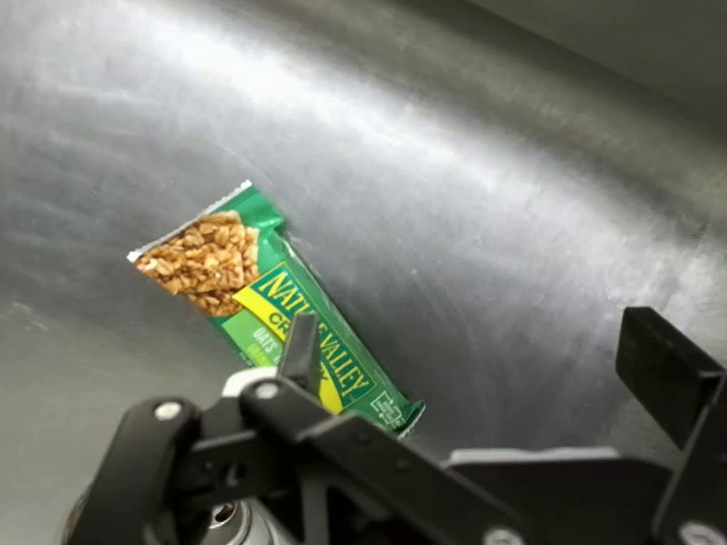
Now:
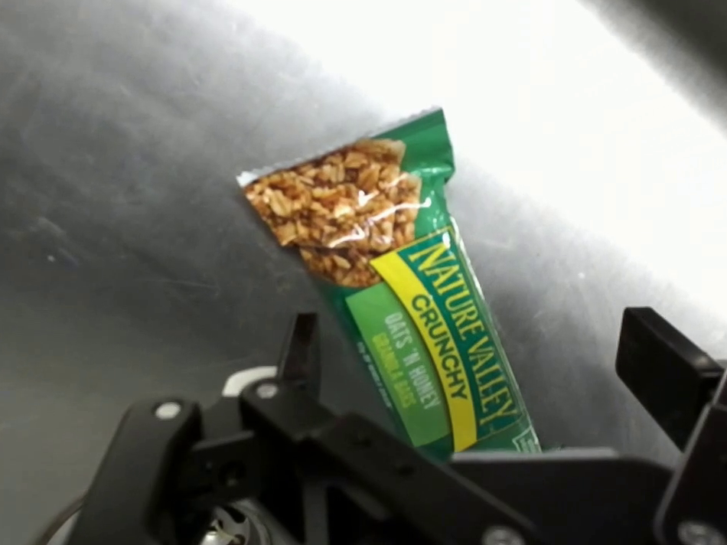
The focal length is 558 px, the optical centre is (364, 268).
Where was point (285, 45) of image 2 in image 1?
[150, 152]
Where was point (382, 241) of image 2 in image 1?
[237, 281]
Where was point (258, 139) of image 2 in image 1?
[147, 221]
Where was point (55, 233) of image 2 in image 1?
[26, 311]
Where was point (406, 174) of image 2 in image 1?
[250, 228]
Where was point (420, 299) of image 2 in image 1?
[274, 316]
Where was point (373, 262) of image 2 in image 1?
[234, 296]
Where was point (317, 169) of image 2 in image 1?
[182, 239]
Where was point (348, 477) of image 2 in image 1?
on the gripper
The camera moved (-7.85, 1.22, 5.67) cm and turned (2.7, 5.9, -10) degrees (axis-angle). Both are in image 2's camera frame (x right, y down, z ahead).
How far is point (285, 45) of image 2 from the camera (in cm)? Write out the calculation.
In image 1: (150, 152)
Lens distortion: small
With the camera's turn undone = (150, 152) rotated by (-2.7, -5.9, 10) degrees = (107, 133)
Shift in x = 107 - 285 = -178 px
Pixels from centre = 107 - 364 = -257 px
Depth = (focal length × move right - pixels from centre × move ahead) / shift = (558 × (-7.85) - (-257) × 5.67) / (-178) = (-4380.3 - (-1457.19)) / (-178) = -2923.11 / (-178) = 16.4 cm
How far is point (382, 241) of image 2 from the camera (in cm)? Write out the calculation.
In image 1: (237, 281)
Lens distortion: small
With the camera's turn undone = (237, 281) rotated by (-2.7, -5.9, 10) degrees = (172, 280)
Shift in x = 172 - 382 = -210 px
Pixels from centre = 172 - 364 = -192 px
Depth = (focal length × move right - pixels from centre × move ahead) / shift = (558 × (-7.85) - (-192) × 5.67) / (-210) = (-4380.3 - (-1088.64)) / (-210) = -3291.66 / (-210) = 15.7 cm
